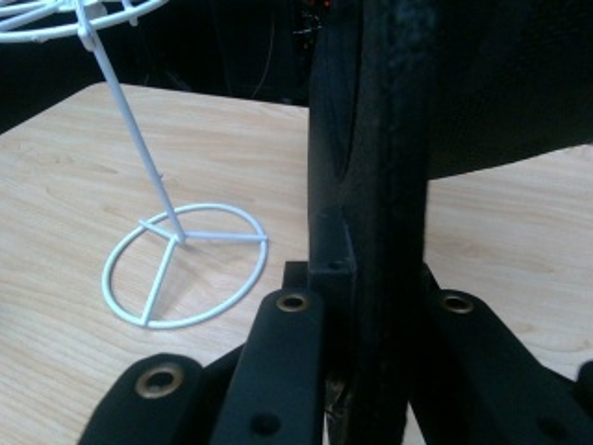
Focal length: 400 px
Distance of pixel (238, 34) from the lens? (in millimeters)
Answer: 1475
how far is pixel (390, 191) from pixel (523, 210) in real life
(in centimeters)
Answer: 34.7
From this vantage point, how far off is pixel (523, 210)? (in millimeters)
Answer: 345
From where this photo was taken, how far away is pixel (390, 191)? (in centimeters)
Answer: 5.3
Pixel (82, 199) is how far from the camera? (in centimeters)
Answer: 42.8
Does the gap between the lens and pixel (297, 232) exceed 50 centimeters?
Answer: No
